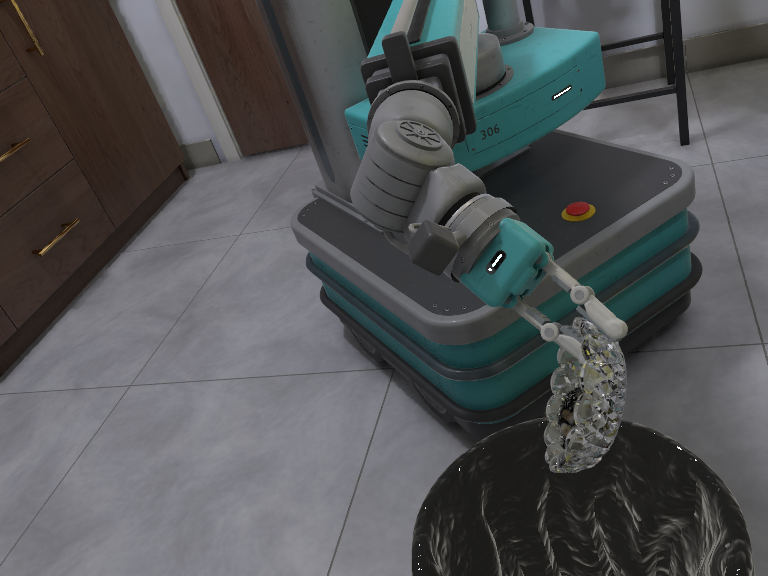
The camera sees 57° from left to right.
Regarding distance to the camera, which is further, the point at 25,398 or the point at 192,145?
the point at 192,145

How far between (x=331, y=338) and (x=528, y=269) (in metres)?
0.968

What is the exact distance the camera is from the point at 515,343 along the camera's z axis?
0.957 m

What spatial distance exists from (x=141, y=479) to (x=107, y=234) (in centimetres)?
100.8

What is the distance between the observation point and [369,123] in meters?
0.641

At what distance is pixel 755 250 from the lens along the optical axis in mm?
1262

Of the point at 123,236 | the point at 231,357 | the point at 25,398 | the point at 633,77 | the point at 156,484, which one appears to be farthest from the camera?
the point at 123,236

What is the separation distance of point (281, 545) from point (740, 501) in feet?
2.042

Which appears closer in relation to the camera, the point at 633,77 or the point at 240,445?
the point at 240,445

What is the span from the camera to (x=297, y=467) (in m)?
1.157

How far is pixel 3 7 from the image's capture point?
178.5 cm

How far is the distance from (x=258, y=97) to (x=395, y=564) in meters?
1.755

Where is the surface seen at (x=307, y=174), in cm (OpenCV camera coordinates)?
(-23.6, -35.0, 218.4)

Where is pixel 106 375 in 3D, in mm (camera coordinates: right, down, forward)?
(-614, 193, 1567)

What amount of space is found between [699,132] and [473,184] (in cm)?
137.1

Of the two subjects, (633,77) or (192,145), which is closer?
(633,77)

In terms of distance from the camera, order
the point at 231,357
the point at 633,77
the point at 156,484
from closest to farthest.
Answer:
1. the point at 156,484
2. the point at 231,357
3. the point at 633,77

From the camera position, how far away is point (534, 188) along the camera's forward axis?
111.9cm

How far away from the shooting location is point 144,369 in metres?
1.541

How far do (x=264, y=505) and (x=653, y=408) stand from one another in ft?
1.998

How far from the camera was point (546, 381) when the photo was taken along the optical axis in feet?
3.286

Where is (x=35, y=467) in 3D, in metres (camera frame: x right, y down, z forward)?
(-0.672, 0.346, 1.368)

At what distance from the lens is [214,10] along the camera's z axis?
2188mm
